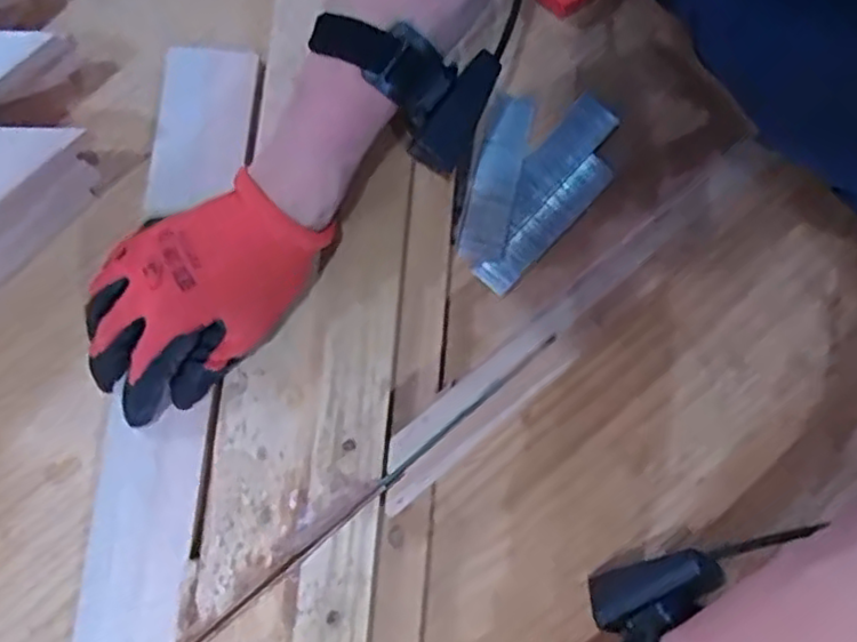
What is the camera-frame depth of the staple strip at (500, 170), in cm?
49.0
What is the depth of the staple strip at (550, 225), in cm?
49.1
